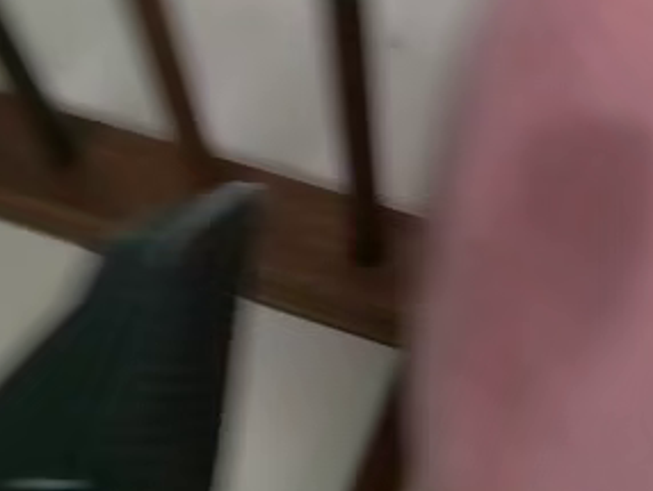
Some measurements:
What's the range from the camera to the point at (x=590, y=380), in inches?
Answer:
4.3
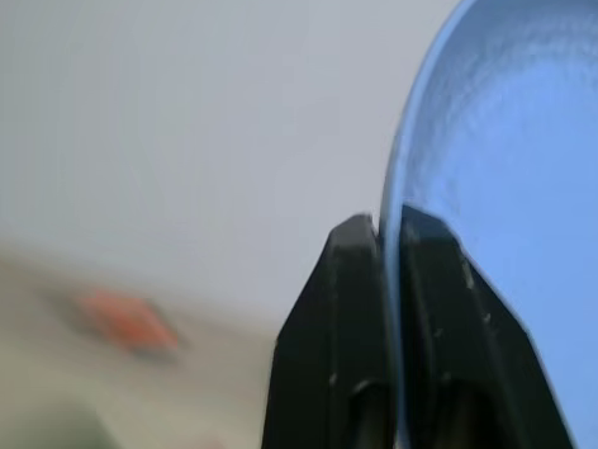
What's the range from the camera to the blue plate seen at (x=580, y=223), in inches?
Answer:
5.1
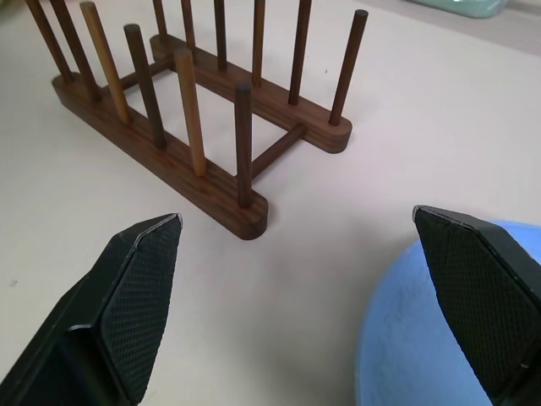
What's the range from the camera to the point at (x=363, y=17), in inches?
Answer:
7.3
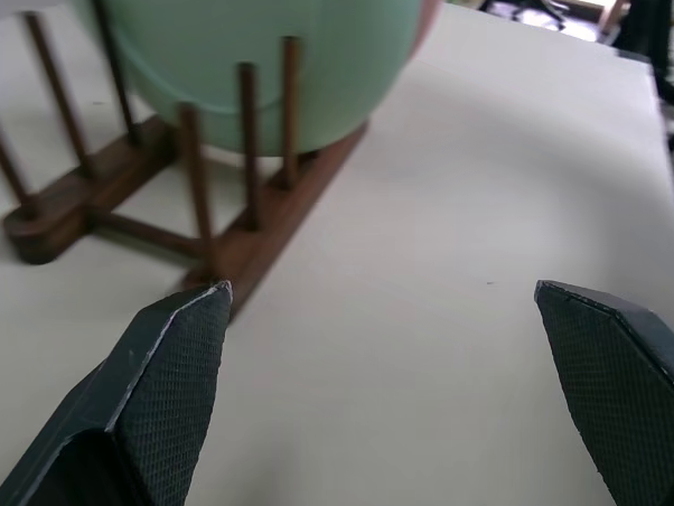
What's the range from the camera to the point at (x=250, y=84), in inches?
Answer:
7.0
